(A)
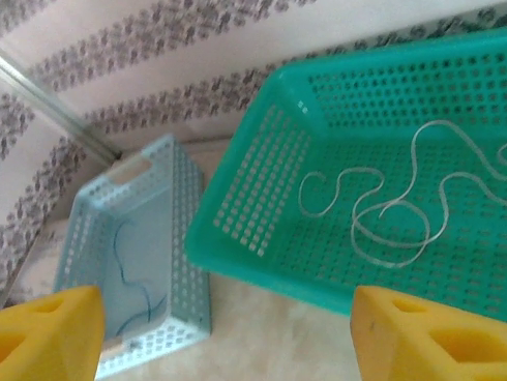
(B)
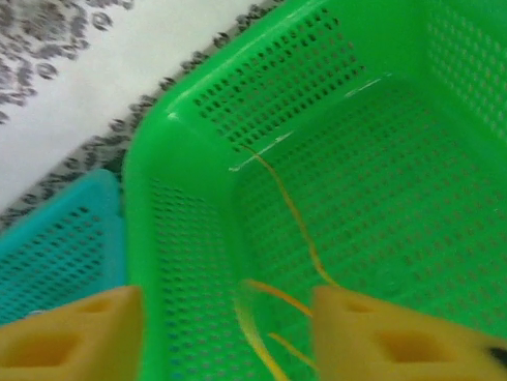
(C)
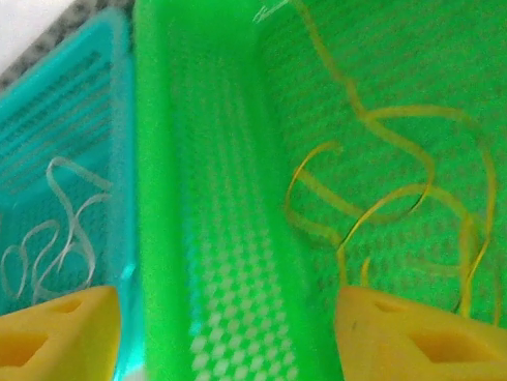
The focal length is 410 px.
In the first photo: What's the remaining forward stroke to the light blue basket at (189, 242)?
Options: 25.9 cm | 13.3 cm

25.9 cm

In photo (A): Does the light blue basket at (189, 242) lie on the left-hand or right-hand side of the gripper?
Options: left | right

left

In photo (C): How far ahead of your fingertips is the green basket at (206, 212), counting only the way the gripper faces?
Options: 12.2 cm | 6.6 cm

12.2 cm

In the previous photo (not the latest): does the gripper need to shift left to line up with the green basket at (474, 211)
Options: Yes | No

No

